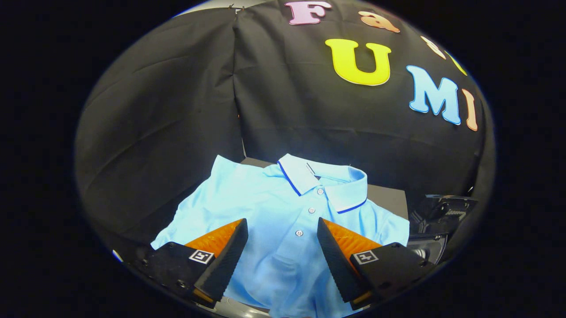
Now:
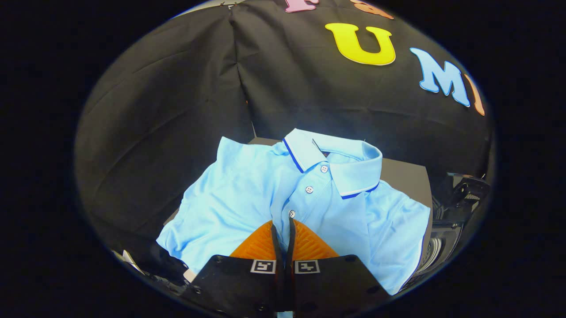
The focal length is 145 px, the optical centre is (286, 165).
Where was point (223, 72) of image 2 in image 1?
[218, 83]
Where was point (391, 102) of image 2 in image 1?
[379, 123]
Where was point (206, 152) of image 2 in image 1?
[195, 164]
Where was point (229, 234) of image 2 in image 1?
hidden
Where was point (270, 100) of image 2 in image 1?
[261, 116]
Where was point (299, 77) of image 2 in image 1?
[292, 95]
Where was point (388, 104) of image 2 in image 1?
[375, 125]
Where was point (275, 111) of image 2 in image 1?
[265, 128]
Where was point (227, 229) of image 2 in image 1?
hidden
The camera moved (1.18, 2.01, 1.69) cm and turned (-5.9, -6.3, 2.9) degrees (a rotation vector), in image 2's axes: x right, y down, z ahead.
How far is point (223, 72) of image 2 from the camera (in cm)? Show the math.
Same point in image 1: (218, 83)
Lens distortion: too large to triangulate
Depth by eye ≈ 47.0 cm
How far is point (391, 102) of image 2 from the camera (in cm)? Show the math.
Same point in image 1: (379, 123)
Lens distortion: too large to triangulate
Depth by eye ≈ 46.2 cm
